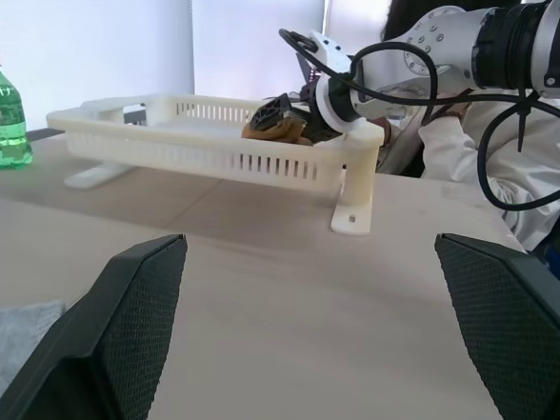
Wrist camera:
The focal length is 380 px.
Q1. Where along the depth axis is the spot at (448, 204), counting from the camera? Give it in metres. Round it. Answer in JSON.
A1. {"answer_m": 0.51}

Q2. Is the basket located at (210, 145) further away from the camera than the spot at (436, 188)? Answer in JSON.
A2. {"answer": false}

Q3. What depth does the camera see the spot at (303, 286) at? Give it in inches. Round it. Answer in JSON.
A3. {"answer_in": 13}

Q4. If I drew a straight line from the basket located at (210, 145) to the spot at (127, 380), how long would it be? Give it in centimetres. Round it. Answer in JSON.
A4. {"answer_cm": 32}

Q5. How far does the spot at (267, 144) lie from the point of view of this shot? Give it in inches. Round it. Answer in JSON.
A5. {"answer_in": 14}

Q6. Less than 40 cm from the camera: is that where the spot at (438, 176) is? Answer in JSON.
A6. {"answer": false}

